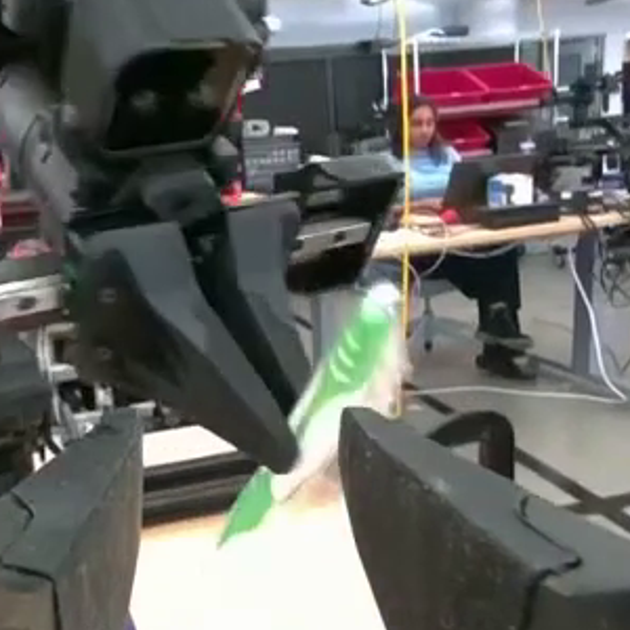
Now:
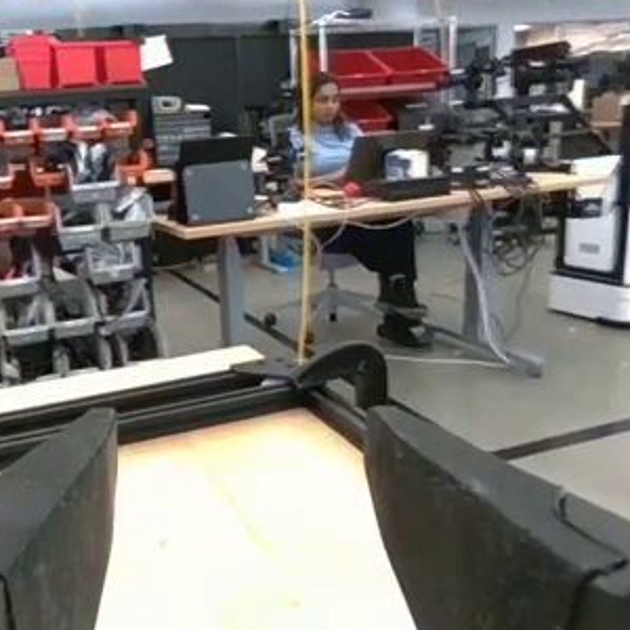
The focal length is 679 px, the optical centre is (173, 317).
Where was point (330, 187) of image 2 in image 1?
[428, 214]
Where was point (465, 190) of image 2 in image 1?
[575, 216]
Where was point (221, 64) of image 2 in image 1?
[311, 86]
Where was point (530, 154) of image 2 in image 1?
out of view
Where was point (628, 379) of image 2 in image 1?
out of view
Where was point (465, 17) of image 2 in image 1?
[569, 28]
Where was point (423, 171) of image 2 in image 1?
[528, 196]
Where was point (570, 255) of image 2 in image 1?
out of view
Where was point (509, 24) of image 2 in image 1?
[619, 32]
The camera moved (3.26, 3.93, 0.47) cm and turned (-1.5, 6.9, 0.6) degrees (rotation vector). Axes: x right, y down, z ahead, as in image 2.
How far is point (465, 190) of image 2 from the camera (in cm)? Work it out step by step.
Same point in image 1: (575, 216)
Lens distortion: small
Without the rotation = (575, 216) rotated by (1.5, -6.9, -0.6) degrees = (472, 201)
Parallax in y = 201 − 190 = 11 px
Pixels from centre = 201 − 317 = -116 px
Depth = (focal length × move down − pixels from centre × move ahead) / parallax = (679 × 3.93 − (-116) × 0.47) / 11 = (2668.47 − (-54.52)) / 11 = 2722.99 / 11 = 247.5 cm
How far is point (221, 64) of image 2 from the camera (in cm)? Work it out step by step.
Same point in image 1: (311, 86)
Lens distortion: small
Without the rotation = (311, 86) rotated by (1.5, -6.9, -0.6) degrees = (226, 69)
Parallax in x = 226 − 221 = 5 px, too small to triangulate
Depth ≈ 482.3 cm
